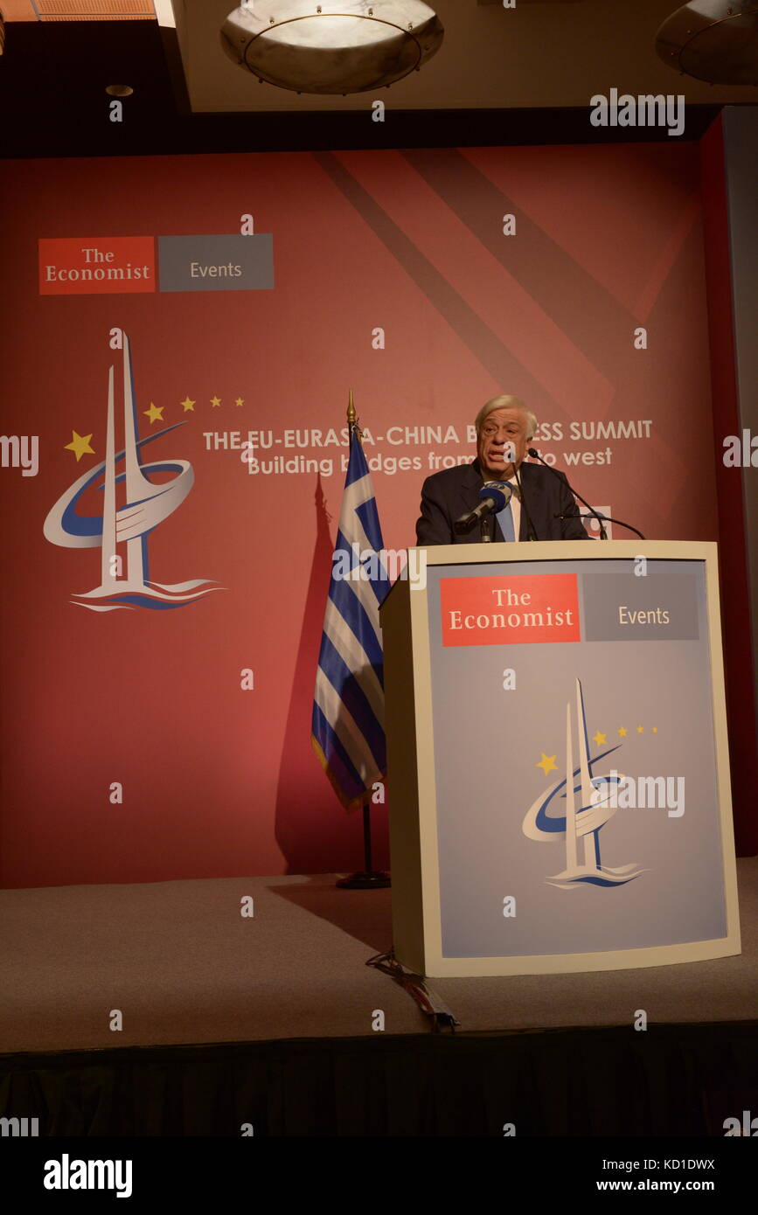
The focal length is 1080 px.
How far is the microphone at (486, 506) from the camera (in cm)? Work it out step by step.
Edge pixels: (504, 481), (466, 533)
Real size across the line of sight ≈ 15.6 cm
Size in the image = √((504 − 466)² + (533 − 481)²) = 64 px
Depth = focal length × real size ÷ size in the image = 1080 × 15.6 ÷ 64 = 263.2 cm
